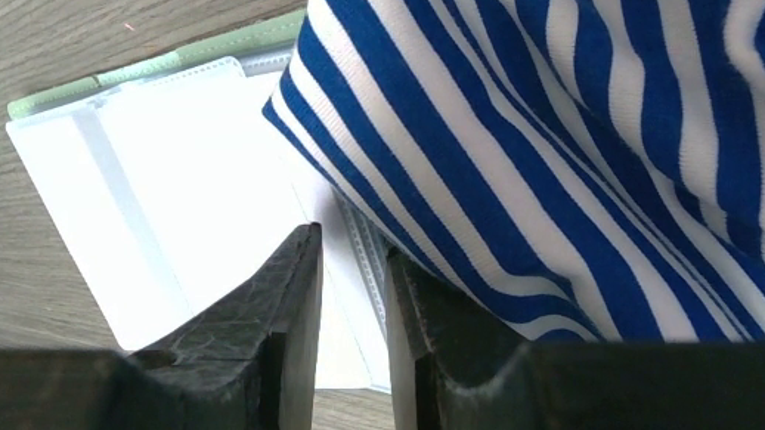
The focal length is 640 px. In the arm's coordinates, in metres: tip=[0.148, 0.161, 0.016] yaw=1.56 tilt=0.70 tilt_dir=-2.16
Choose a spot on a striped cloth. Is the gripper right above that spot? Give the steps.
Striped cloth: pixel (640, 90)
Spot straight below the gripper: (352, 245)
Error right in the picture ≈ 0.056 m
Error up in the picture ≈ 0.058 m
Picture right, in the arm's axes = (cos(yaw), sin(yaw)) = (cos(1.56), sin(1.56)) = (0.011, 1.000)
Picture up, in the arm's axes = (-sin(yaw), cos(yaw)) = (-1.000, 0.011)
Move = error right × picture right + error up × picture up = 0.056 × (0.011, 1.000) + 0.058 × (-1.000, 0.011) = (-0.057, 0.057) m
New position = tip + move = (0.148, 0.161) + (-0.057, 0.057) = (0.091, 0.218) m
Distance to move = √((-0.057)² + 0.057²) = 0.081 m
Lined up (within 0.02 m)? 0.081 ≥ 0.02, so no
